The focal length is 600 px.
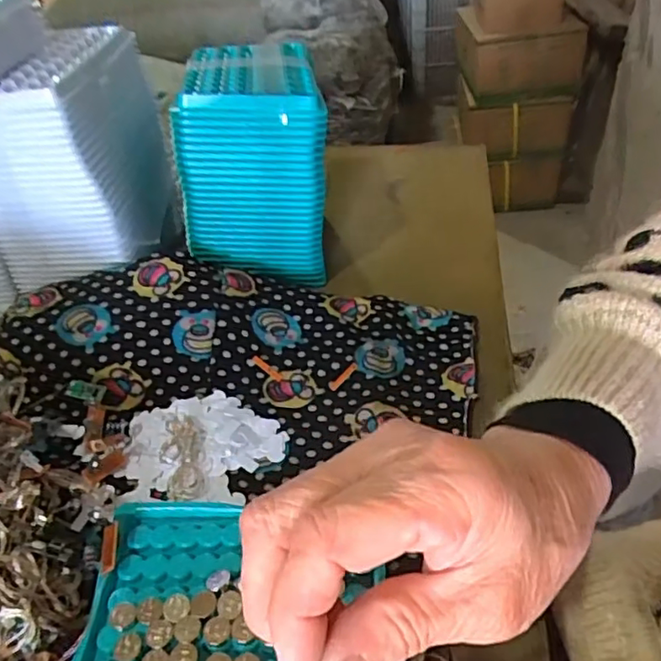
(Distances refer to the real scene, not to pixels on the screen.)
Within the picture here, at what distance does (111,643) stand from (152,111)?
356 millimetres

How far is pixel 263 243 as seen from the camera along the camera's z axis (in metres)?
0.429

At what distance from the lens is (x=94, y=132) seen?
0.370 metres

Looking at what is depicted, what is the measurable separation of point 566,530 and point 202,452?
0.650 ft

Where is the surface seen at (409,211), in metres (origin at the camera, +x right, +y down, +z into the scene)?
(0.069, -0.103, 0.515)

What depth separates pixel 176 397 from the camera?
0.357 m

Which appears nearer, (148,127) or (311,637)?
(311,637)

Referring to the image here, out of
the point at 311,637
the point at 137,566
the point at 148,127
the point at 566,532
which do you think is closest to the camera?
the point at 311,637

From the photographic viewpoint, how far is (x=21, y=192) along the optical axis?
0.379 m

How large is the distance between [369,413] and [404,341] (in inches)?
2.53

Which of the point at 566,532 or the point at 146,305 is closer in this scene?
the point at 566,532

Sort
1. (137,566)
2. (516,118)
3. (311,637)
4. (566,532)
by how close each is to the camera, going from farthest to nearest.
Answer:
(516,118), (137,566), (566,532), (311,637)

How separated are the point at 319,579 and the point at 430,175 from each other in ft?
1.543

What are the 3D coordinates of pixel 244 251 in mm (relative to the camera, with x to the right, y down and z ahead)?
(-62, -57, 429)

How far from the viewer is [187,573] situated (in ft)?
0.902

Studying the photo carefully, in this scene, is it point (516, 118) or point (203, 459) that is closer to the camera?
point (203, 459)

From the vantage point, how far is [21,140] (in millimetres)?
356

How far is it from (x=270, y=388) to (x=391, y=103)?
1.681 metres

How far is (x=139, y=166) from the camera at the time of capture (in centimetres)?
42.2

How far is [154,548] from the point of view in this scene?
0.286m

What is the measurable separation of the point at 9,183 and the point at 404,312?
0.267 m

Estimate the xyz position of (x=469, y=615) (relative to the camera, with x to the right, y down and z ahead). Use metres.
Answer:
(0.040, 0.082, 0.171)

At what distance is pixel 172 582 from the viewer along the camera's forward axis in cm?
27.2
